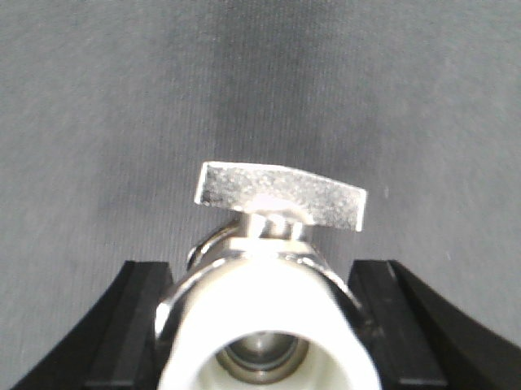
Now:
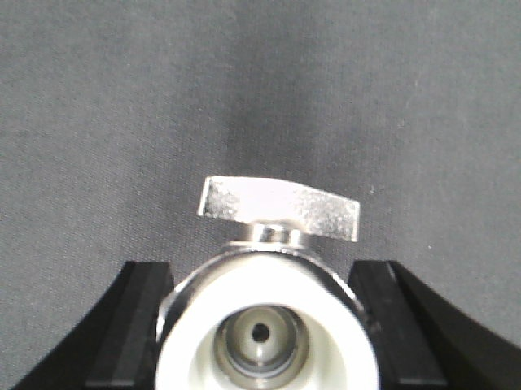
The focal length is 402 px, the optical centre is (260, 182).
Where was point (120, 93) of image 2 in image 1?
[83, 75]
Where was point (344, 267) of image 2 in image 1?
hidden
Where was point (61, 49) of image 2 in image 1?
[5, 19]
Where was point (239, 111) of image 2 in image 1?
[230, 97]
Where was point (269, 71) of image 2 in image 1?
[266, 46]
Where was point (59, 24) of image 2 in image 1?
out of view
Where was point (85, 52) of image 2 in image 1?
[36, 22]
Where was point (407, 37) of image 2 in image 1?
[440, 1]
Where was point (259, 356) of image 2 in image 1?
moved
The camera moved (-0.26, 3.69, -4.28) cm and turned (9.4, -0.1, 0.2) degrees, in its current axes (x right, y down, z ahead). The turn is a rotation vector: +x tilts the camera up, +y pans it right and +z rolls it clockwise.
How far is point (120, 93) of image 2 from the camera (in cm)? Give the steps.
Same point in image 1: (83, 75)
Lens distortion: small
With the camera's turn undone = (83, 75) rotated by (-9.4, 0.1, -0.2) degrees = (89, 144)
Disparity in y = 144 - 93 = 51 px
Pixels from centre = 144 - 182 = -38 px
Depth = (focal length * move down - pixels from centre * move ahead) / disparity = (402 * 3.69 - (-38) * (-4.28)) / 51 = (1483.38 - 162.64) / 51 = 1320.74 / 51 = 25.9 cm
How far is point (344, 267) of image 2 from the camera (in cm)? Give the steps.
Same point in image 1: hidden, so can't triangulate
Depth by eye: about 25.3 cm
